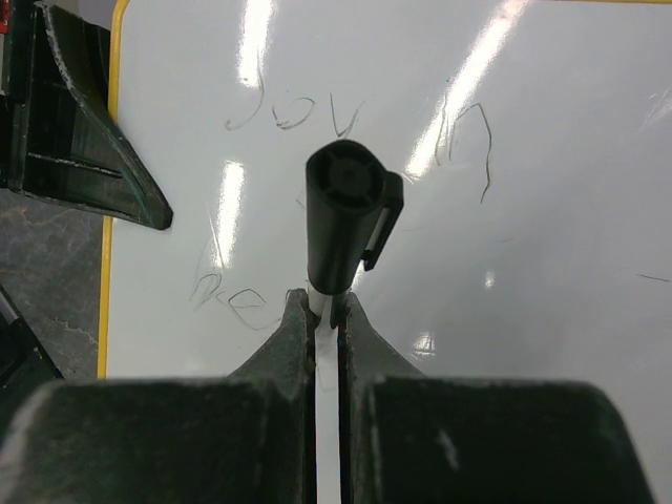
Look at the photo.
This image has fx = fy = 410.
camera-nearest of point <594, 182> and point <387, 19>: Point <594, 182>
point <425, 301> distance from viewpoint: 19.7 cm
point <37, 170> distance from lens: 22.6 cm
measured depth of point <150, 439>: 3.2 cm
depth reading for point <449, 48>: 18.3 cm
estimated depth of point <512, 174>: 17.8 cm
